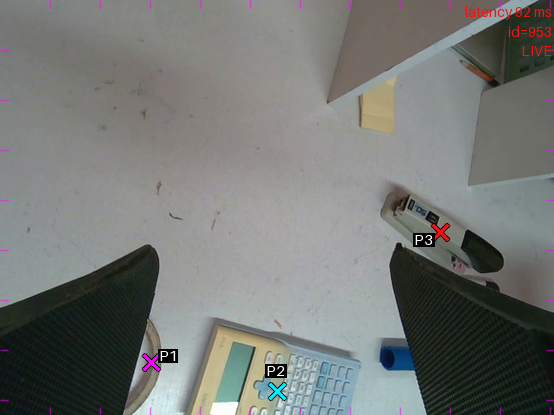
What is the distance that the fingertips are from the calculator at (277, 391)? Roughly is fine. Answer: 23 cm
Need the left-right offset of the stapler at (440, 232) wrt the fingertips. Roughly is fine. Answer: right 18 cm
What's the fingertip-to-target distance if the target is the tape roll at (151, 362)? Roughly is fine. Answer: 20 cm
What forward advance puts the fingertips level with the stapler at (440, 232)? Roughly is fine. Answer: 16 cm
